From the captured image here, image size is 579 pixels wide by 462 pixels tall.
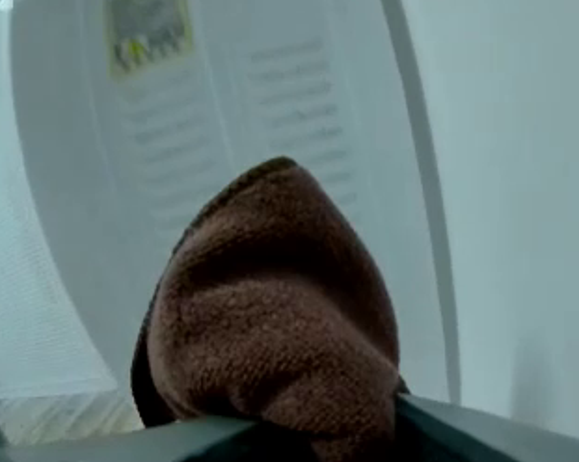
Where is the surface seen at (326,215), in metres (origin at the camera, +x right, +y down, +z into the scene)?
(0.012, -0.005, 0.094)

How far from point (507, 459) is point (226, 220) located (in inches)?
3.80

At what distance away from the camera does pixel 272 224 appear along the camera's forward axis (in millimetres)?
87

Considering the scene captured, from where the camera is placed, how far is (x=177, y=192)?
17.7cm

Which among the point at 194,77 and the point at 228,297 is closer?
the point at 228,297

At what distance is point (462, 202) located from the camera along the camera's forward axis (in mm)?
147

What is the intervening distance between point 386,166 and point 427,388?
18.9cm

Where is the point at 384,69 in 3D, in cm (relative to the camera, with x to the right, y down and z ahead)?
(5.5, -10.3, 15.8)

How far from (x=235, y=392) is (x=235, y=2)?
7.98 inches

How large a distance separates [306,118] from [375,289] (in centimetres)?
11.6

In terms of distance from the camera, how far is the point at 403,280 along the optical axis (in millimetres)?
183

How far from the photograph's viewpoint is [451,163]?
15.0 centimetres

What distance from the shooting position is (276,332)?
76 mm

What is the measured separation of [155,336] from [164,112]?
0.136 m

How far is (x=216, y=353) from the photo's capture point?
0.250ft

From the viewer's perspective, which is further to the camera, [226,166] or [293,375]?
[226,166]

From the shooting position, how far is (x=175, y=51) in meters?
0.161

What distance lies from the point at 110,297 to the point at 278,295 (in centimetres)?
17.0

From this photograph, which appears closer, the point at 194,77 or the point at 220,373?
the point at 220,373

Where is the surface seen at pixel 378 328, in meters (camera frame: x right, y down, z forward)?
(0.031, 0.035, 0.093)

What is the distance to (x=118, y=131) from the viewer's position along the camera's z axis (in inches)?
6.72
